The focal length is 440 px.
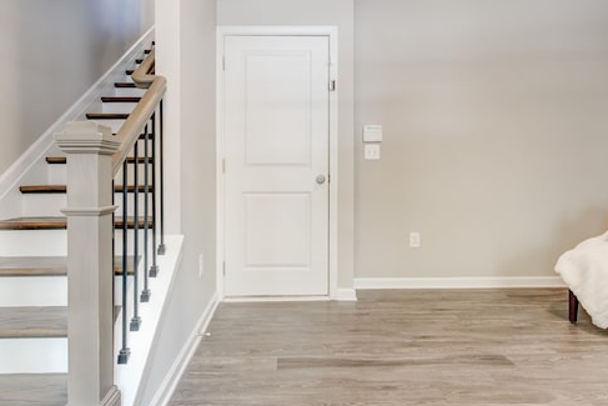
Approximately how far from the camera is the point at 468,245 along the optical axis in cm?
362

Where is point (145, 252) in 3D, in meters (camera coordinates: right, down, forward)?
(-0.66, 0.21, 1.87)

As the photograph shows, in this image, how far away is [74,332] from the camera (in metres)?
1.37

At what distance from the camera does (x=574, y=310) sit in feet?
8.89

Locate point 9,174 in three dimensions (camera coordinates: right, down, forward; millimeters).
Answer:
(-1536, -151, 2394)

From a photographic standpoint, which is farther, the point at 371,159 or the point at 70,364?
the point at 371,159

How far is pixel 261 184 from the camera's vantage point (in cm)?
340

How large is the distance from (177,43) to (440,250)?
101 inches

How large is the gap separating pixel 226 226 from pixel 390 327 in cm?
145

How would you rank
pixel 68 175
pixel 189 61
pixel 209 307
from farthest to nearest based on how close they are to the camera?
pixel 209 307 → pixel 189 61 → pixel 68 175

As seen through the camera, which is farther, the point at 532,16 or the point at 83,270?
the point at 532,16

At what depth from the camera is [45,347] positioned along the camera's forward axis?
66.6 inches

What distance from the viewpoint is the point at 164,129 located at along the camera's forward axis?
2.17 m

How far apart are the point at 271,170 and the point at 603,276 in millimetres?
2307

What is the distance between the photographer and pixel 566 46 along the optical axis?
352 centimetres

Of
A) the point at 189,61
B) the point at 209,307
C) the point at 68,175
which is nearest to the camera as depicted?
the point at 68,175

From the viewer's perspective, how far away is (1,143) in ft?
7.73

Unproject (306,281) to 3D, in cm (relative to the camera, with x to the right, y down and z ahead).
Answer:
(2, 61, 341)

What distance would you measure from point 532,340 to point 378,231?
4.75 ft

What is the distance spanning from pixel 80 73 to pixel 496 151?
3231 mm

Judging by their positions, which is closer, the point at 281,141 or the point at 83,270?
the point at 83,270

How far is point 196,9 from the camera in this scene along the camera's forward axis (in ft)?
8.68

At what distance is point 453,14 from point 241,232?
2488mm
